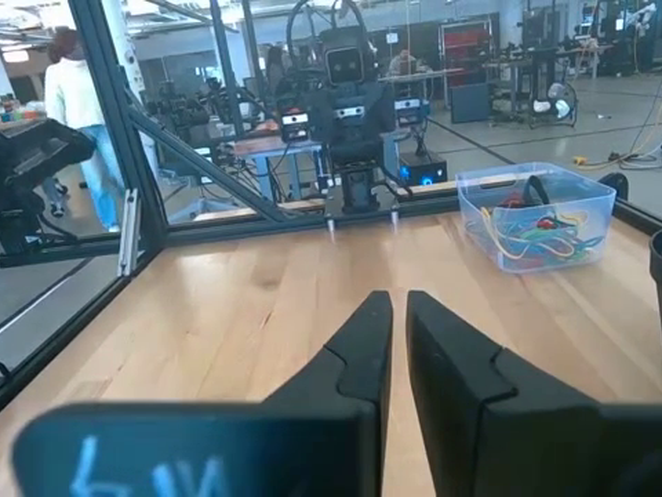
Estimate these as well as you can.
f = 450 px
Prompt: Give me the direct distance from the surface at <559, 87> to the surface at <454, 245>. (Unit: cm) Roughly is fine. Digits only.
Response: 429

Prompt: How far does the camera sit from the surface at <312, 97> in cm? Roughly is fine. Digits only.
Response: 54

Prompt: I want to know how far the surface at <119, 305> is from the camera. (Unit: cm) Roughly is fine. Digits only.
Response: 60

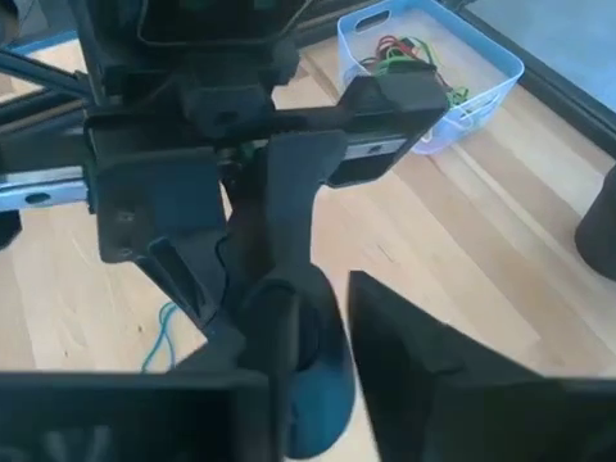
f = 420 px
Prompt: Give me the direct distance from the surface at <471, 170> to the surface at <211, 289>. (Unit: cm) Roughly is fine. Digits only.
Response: 45

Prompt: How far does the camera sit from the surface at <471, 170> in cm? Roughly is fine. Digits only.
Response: 51

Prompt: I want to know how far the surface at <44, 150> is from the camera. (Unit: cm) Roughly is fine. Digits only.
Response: 11

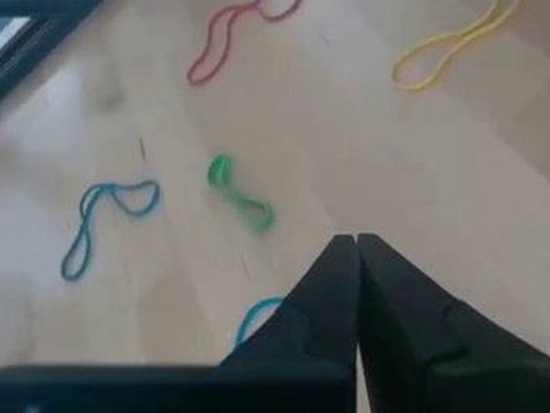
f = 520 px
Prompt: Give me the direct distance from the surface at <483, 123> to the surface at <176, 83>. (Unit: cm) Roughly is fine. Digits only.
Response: 27

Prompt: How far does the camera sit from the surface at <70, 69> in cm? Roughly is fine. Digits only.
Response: 57

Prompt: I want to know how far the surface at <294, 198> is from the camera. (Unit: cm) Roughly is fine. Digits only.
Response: 31

